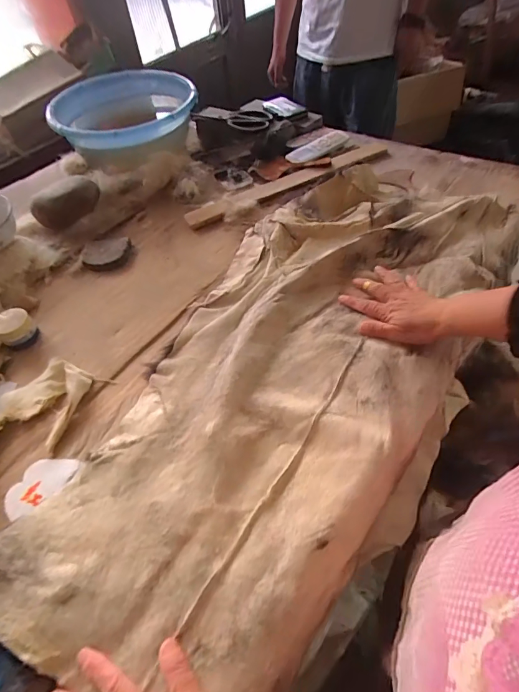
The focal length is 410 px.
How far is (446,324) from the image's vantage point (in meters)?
0.508

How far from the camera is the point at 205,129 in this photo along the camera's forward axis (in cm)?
99.2

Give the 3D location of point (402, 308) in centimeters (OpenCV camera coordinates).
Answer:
(19.1, -5.0, 54.9)

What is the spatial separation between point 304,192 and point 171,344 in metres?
0.413

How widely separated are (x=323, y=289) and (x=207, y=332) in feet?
0.638

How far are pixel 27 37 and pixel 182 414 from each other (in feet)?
4.577

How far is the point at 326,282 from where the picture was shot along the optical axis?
648mm

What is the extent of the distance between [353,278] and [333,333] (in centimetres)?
12.6

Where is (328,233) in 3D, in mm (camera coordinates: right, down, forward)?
(120, -199, 716)

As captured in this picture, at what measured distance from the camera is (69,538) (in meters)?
0.424

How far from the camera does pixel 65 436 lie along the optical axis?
21.16 inches

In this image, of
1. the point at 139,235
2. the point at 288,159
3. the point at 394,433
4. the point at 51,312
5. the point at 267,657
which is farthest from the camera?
the point at 288,159

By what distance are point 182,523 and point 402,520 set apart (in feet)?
0.918

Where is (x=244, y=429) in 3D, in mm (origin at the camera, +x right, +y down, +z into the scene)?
(-18, 99, 486)

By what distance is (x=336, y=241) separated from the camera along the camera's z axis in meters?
0.707

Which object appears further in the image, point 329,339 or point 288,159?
point 288,159

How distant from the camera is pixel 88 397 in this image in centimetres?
57.3

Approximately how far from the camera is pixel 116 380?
1.930 ft

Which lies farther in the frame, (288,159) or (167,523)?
(288,159)

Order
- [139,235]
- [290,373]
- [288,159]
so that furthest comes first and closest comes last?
[288,159]
[139,235]
[290,373]

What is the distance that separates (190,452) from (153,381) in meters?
0.137

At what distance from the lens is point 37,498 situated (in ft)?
1.575

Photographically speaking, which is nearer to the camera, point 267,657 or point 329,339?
point 267,657
